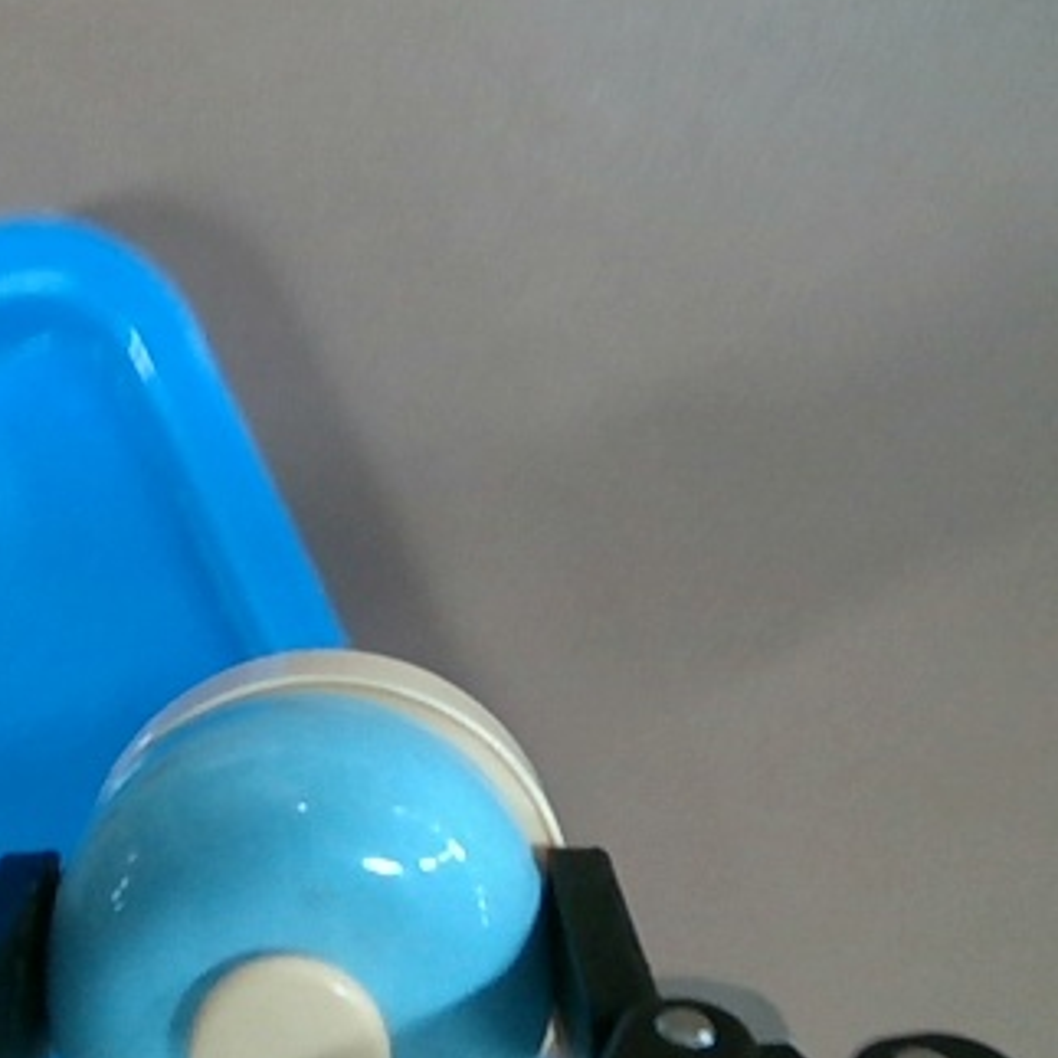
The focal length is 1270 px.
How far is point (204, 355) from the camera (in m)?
0.250
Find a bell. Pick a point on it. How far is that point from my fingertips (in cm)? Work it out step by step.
Where the fingertips would meet: at (300, 905), depth ≈ 16.4 cm
Bell: at (296, 967), depth ≈ 12.1 cm
Ahead = object depth - fingertip depth = 12.1 - 16.4 = -4.3 cm
Right of the fingertips ≈ 0.2 cm
Down from the fingertips ≈ -1.0 cm
Straight-line distance = sqrt(ahead^2 + right^2 + down^2) = sqrt((-4.3)^2 + 0.2^2 + (-1.0)^2) = 4.4 cm
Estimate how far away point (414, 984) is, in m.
0.124
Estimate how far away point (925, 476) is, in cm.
28.2
